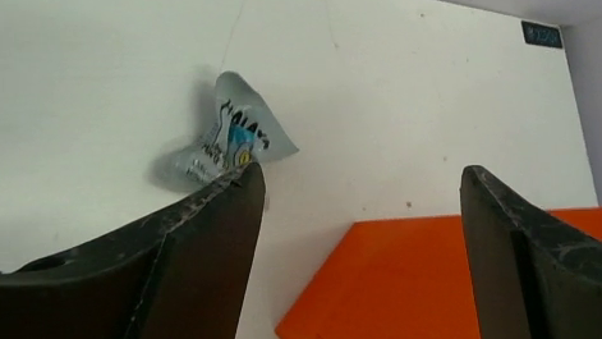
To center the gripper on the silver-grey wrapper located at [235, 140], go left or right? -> Left
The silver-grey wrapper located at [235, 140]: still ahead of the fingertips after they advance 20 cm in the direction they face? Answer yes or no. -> No
